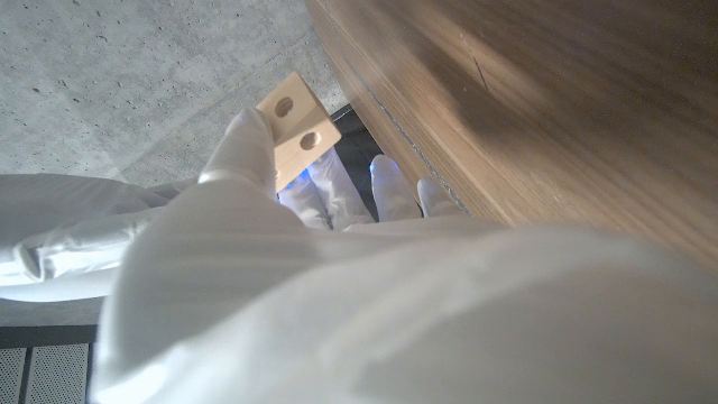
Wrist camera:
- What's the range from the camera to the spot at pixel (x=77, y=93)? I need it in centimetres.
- around 56.4 cm
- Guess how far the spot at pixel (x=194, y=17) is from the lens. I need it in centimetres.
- around 55.8 cm
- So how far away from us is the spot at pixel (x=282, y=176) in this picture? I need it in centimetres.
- around 13.9 cm
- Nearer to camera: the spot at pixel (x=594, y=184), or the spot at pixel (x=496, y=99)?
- the spot at pixel (x=594, y=184)
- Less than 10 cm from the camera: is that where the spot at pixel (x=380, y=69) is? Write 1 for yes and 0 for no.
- 0
